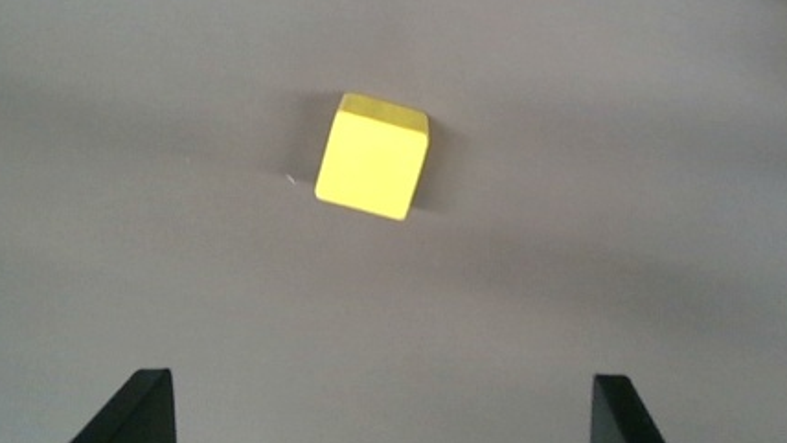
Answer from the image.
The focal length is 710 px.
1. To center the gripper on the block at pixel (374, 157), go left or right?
left
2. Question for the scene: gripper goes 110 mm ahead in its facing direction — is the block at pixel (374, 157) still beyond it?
yep
